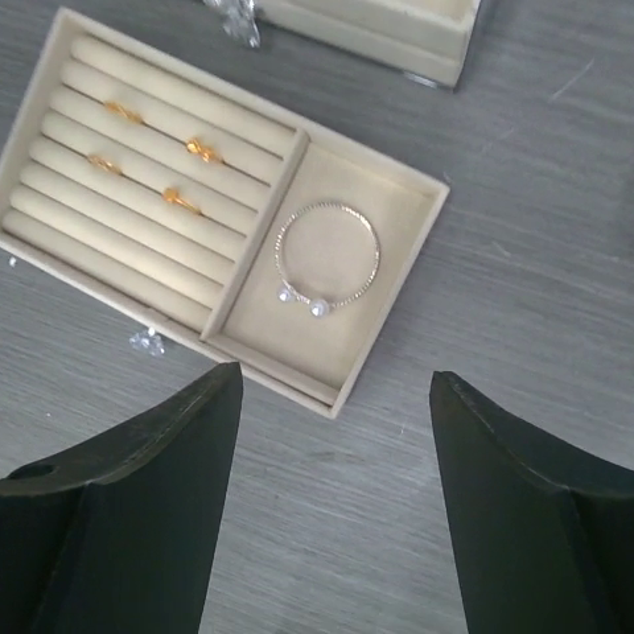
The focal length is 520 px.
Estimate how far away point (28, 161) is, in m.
0.29
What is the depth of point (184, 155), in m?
0.28
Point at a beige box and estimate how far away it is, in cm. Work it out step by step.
Position in the image: (98, 190)
Edges: (144, 323), (256, 97)
Size in pixels = √((256 − 144)² + (323 − 97)²) = 252 px
Physical size ≈ 13.3 cm
Distance = focal length × physical size ÷ size in pixels = 520 × 13.3 ÷ 252 = 27.4 cm
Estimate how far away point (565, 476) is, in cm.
7.2
